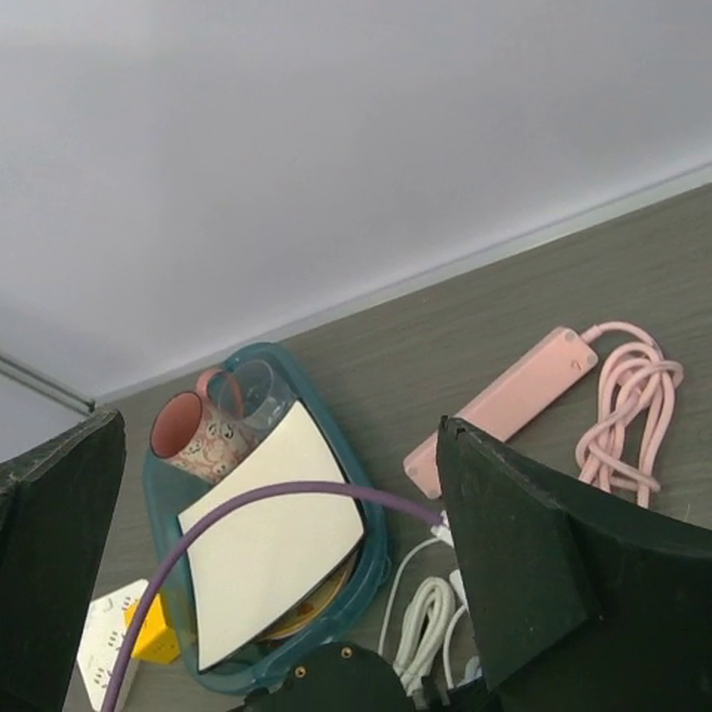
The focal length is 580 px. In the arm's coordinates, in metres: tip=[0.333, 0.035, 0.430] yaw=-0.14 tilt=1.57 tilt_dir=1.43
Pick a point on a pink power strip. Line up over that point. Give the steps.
Pink power strip: pixel (562, 356)
Going straight down, the gripper lands at: (639, 683)
Offset right in the image ≈ 0.035 m (measured parallel to the ground, though from here the point appears left of the landing spot)
Offset up in the image ≈ 0.249 m
Image right, in the arm's axes = (cos(yaw), sin(yaw)) = (cos(-0.14), sin(-0.14)) = (0.990, -0.140)
Image up, in the arm's axes = (-sin(yaw), cos(yaw)) = (0.140, 0.990)
Move = offset right * image right + offset up * image up = 0.035 * (0.990, -0.140) + 0.249 * (0.140, 0.990) = (0.070, 0.242) m
Goal = tip + move = (0.333, 0.035) + (0.070, 0.242) = (0.403, 0.277) m
Length of the move = sqrt(0.070^2 + 0.242^2) = 0.252 m
Already lined up (within 0.02 m)? 0.252 >= 0.02, so no
